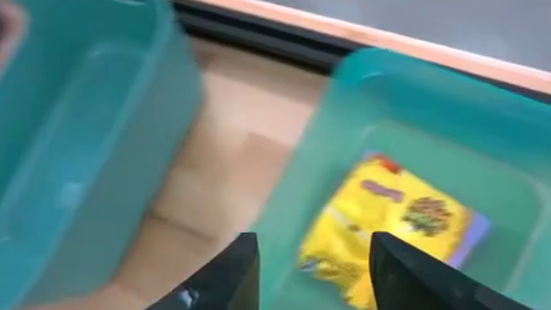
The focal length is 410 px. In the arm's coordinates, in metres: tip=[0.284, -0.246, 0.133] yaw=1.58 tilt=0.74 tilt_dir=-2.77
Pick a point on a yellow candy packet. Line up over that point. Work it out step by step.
Yellow candy packet: at (384, 200)
Going straight down, the gripper lands at: (378, 288)
Error right in the image ≈ 0.007 m
Error up in the image ≈ 0.045 m
Image right, in the arm's axes = (cos(yaw), sin(yaw)) = (cos(1.58), sin(1.58)) = (-0.009, 1.000)
Image up, in the arm's axes = (-sin(yaw), cos(yaw)) = (-1.000, -0.009)
Move = error right × image right + error up × image up = 0.007 × (-0.009, 1.000) + 0.045 × (-1.000, -0.009) = (-0.045, 0.007) m
New position = tip + move = (0.284, -0.246) + (-0.045, 0.007) = (0.239, -0.239) m
Length of the move = √((-0.045)² + 0.007²) = 0.046 m
Already lined up (within 0.02 m)? 0.046 ≥ 0.02, so no
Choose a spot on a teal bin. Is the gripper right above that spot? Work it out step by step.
Teal bin: at (11, 230)
Going straight down, the gripper lands at: (378, 288)
Error right in the image ≈ -0.263 m
Error up in the image ≈ 0.044 m
Image right, in the arm's axes = (cos(yaw), sin(yaw)) = (cos(1.58), sin(1.58)) = (-0.009, 1.000)
Image up, in the arm's axes = (-sin(yaw), cos(yaw)) = (-1.000, -0.009)
Move = error right × image right + error up × image up = -0.263 × (-0.009, 1.000) + 0.044 × (-1.000, -0.009) = (-0.042, -0.263) m
New position = tip + move = (0.284, -0.246) + (-0.042, -0.263) = (0.242, -0.509) m
Length of the move = √((-0.042)² + (-0.263)²) = 0.266 m
Lined up (within 0.02 m)? 0.266 ≥ 0.02, so no
